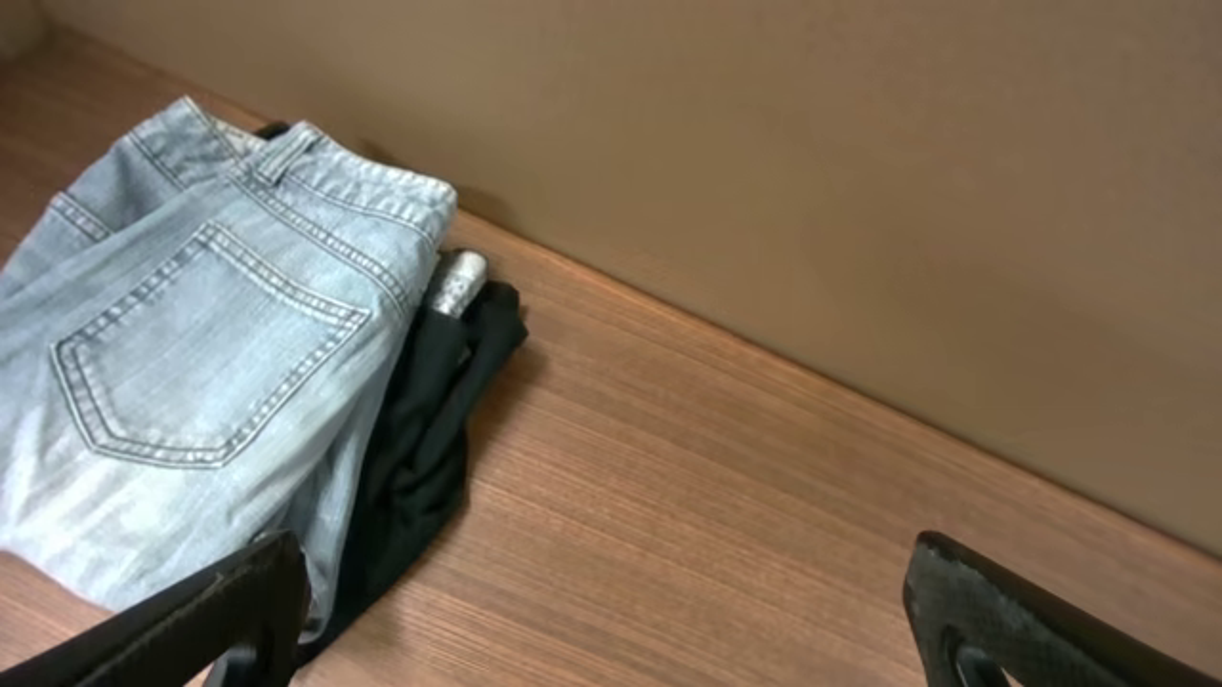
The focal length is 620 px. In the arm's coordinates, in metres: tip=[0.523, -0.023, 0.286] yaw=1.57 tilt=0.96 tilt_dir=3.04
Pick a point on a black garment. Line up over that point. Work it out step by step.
Black garment: pixel (443, 413)
Spot straight below the gripper: (532, 648)
Error right in the image ≈ -0.063 m
Error up in the image ≈ 0.124 m
Image right, in the arm's axes = (cos(yaw), sin(yaw)) = (cos(1.57), sin(1.57)) = (0.001, 1.000)
Image up, in the arm's axes = (-sin(yaw), cos(yaw)) = (-1.000, 0.001)
Move = error right * image right + error up * image up = -0.063 * (0.001, 1.000) + 0.124 * (-1.000, 0.001) = (-0.124, -0.063) m
Target = tip + move = (0.523, -0.023) + (-0.124, -0.063) = (0.399, -0.086) m
Distance to move = sqrt((-0.124)^2 + (-0.063)^2) = 0.139 m
Lined up to begin with (within 0.02 m)? 0.139 >= 0.02, so no
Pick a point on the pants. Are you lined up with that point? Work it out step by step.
Pants: pixel (182, 363)
Spot straight below the gripper: (532, 648)
Error right in the image ≈ -0.205 m
Error up in the image ≈ 0.135 m
Image right, in the arm's axes = (cos(yaw), sin(yaw)) = (cos(1.57), sin(1.57)) = (0.001, 1.000)
Image up, in the arm's axes = (-sin(yaw), cos(yaw)) = (-1.000, 0.001)
Move = error right * image right + error up * image up = -0.205 * (0.001, 1.000) + 0.135 * (-1.000, 0.001) = (-0.135, -0.205) m
Target = tip + move = (0.523, -0.023) + (-0.135, -0.205) = (0.388, -0.228) m
Distance to move = sqrt((-0.135)^2 + (-0.205)^2) = 0.245 m
Lined up (within 0.02 m)? 0.245 >= 0.02, so no
